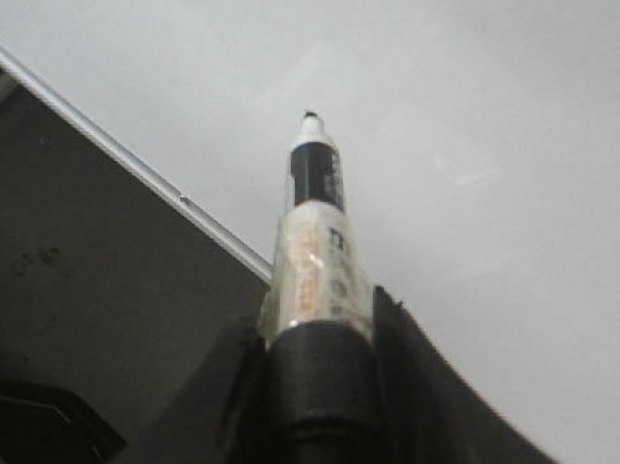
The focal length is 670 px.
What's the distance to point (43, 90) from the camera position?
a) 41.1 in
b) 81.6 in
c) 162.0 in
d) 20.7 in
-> d
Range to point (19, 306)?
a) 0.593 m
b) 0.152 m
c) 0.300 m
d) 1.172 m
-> d
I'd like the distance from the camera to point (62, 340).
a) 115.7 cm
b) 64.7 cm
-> a
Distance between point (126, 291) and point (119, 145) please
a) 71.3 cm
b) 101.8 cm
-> a
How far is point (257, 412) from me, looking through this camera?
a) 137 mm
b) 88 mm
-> b
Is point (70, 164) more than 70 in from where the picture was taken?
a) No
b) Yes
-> a
